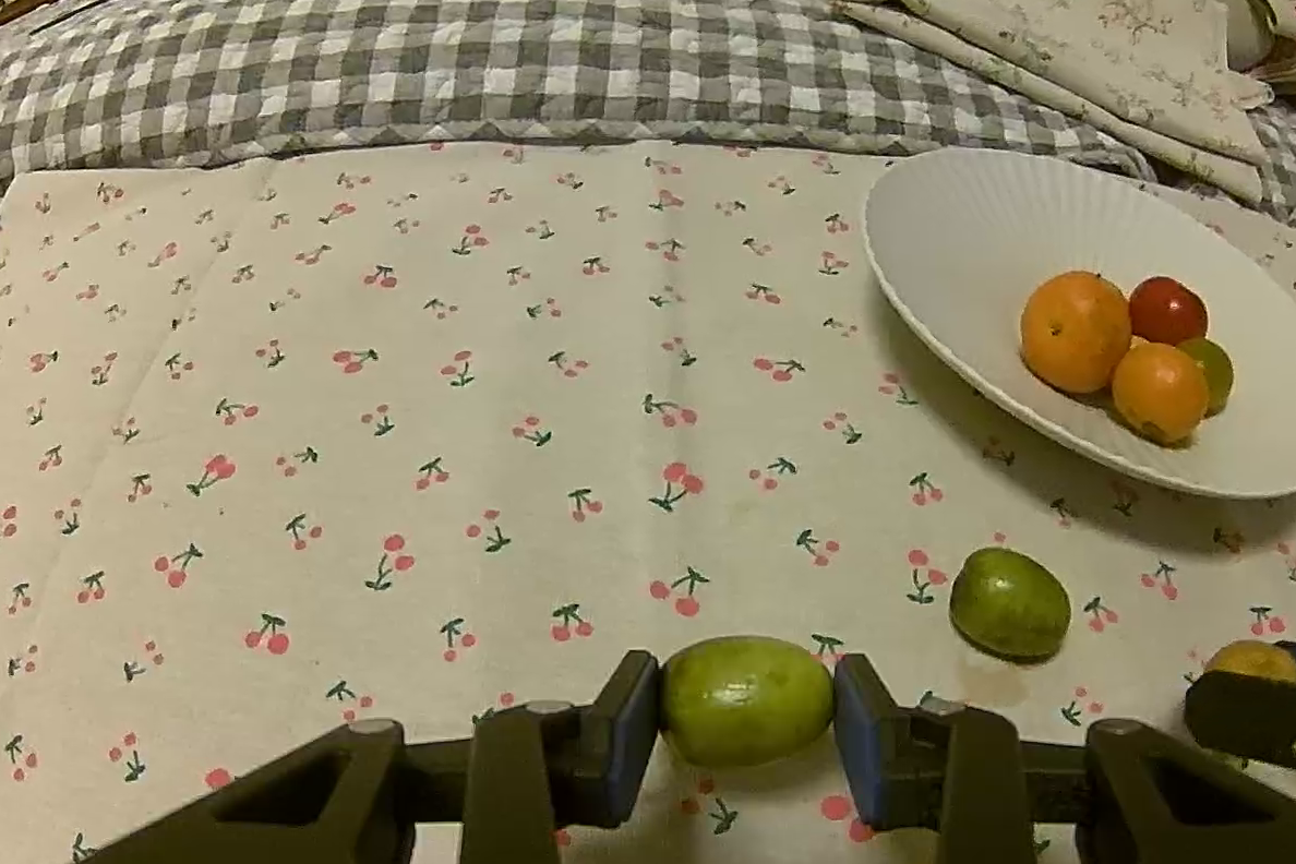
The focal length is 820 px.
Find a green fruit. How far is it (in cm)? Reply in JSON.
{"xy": [736, 699], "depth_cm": 13.8}
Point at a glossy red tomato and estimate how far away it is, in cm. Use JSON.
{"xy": [1161, 310], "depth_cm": 29.3}
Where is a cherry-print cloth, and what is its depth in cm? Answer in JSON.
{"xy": [252, 458], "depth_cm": 22.7}
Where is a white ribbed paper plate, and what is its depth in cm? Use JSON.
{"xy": [961, 231], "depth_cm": 32.4}
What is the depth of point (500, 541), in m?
0.22
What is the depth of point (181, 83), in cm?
32.0
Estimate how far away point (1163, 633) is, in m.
0.23
